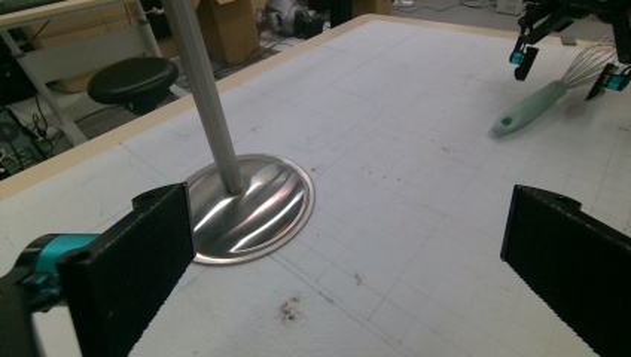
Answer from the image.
How far is the surface at [231, 302] from where the picture was taken? (in inches)
About 9.5 inches.
How far away does the surface at [140, 314] sit from the point where this was shot? (in inches)
About 2.6 inches.
Say which is nearer to the lens: the surface at [295, 24] or the surface at [490, 51].
The surface at [490, 51].
How far away from the viewer does the surface at [186, 214] sit? (in inches)
About 3.5 inches.
how far between the surface at [295, 24] and the surface at [231, 302]
(in inches)
About 101.5 inches.
Could you work out the distance between the surface at [468, 313] and the surface at [186, 214]? (in inches)
About 8.2 inches.
